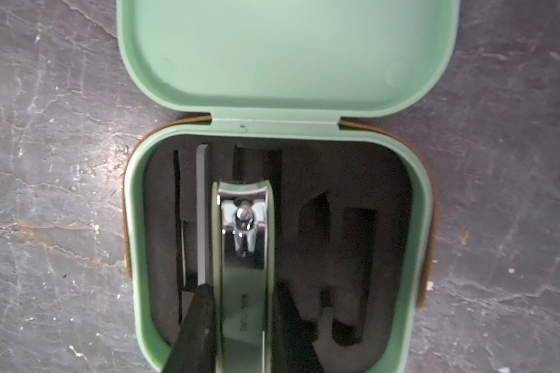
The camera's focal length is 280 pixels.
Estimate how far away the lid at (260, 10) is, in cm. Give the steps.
Actual size ≈ 12.2 cm
Endpoints: (118, 10), (457, 10)
Size in pixels = 457 - 118 = 339 px
Distance = focal length * actual size / size in pixels = 280 * 12.2 / 339 = 10.1 cm
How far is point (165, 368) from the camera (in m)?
0.064
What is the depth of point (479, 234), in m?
0.115
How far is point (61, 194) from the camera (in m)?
0.130
